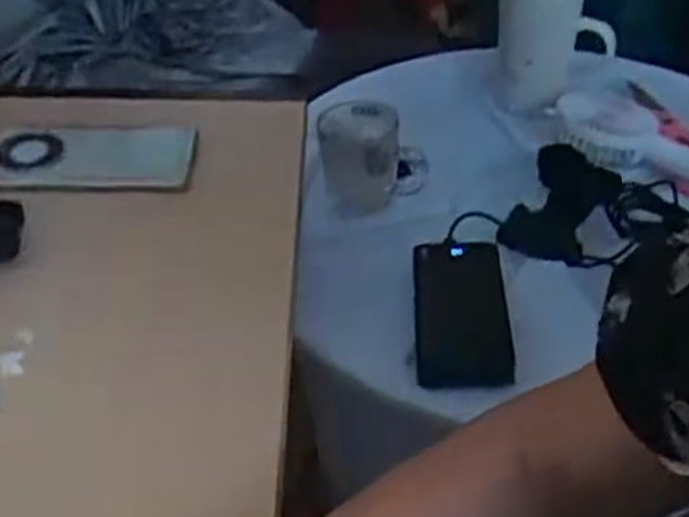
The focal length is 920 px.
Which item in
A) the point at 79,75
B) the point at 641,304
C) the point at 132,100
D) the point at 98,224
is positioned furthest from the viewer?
the point at 79,75

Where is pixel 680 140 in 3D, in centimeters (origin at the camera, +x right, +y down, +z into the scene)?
(34.4, -12.0, 93.3)

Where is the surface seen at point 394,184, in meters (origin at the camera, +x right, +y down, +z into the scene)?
(0.048, -0.071, 0.886)

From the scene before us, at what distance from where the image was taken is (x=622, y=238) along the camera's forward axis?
2.722 feet

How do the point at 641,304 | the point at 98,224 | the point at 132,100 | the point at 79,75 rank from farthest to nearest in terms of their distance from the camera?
the point at 79,75 → the point at 132,100 → the point at 98,224 → the point at 641,304

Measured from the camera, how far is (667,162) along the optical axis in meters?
0.90

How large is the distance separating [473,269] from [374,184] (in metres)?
0.15

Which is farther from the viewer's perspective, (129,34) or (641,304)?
(129,34)

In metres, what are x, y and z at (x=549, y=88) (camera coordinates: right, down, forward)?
(0.223, -0.185, 0.998)

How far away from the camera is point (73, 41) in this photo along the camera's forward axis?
1.32 metres

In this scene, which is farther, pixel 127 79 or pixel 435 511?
pixel 127 79

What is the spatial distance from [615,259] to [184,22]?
843 mm

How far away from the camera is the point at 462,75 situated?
103.4cm

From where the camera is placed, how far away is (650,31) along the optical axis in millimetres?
1695

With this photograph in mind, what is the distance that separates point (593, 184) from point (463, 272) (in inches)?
7.26

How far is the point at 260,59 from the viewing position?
1.36 metres

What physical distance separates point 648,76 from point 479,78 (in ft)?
0.61

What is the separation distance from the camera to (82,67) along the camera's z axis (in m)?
1.32

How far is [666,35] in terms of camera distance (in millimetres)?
1700

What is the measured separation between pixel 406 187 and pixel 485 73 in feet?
0.74

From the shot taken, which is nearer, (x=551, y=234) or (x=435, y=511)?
(x=435, y=511)

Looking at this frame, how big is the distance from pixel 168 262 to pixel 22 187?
124 mm

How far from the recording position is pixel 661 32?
1.70 metres
